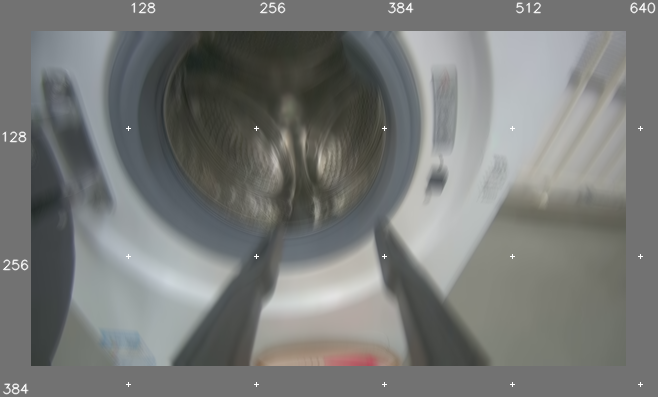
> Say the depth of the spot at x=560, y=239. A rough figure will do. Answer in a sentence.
Looking through the camera, the spot at x=560, y=239 is about 123 cm away.
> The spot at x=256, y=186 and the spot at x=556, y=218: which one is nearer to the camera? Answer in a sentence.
Comparing the spot at x=256, y=186 with the spot at x=556, y=218, the nearer to the camera is the spot at x=256, y=186.
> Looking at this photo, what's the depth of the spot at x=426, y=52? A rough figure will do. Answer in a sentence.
The camera is separated from the spot at x=426, y=52 by 22 cm.
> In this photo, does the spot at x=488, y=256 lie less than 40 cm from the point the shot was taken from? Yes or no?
no
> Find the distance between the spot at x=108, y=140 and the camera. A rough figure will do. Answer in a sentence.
The depth of the spot at x=108, y=140 is 23 cm.
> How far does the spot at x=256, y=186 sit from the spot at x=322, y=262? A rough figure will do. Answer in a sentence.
Going straight from the spot at x=322, y=262 to the spot at x=256, y=186 covers 41 cm.
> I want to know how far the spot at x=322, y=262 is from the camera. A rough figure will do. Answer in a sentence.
As far as I can tell, the spot at x=322, y=262 is 36 cm from the camera.
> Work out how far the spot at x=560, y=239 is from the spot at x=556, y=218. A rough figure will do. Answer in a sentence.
The distance separating the spot at x=560, y=239 and the spot at x=556, y=218 is roughly 28 cm.
